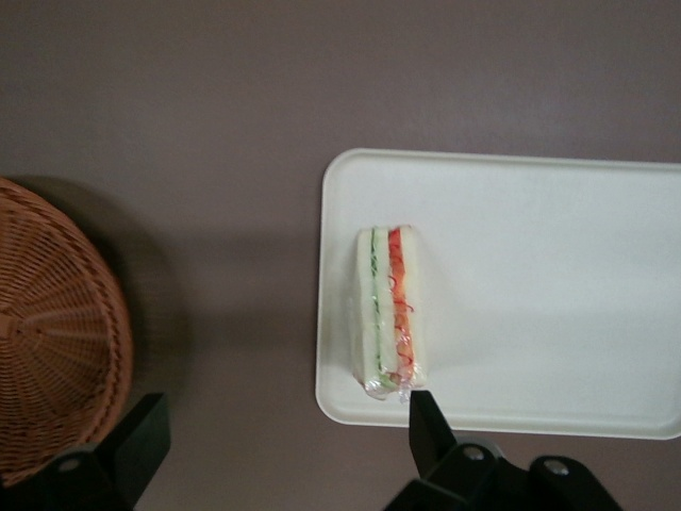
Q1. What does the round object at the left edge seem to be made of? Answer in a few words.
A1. Woven wicker or rattan

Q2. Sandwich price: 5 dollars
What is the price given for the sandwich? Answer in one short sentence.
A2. The sandwich costs 5 dollars.

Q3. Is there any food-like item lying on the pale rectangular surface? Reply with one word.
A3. Yes

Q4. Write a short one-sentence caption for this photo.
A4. A wrapped sandwich rests on a white tray beside a round brown basket, seen from above.

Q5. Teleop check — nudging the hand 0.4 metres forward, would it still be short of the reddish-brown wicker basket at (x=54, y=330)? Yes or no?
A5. No.

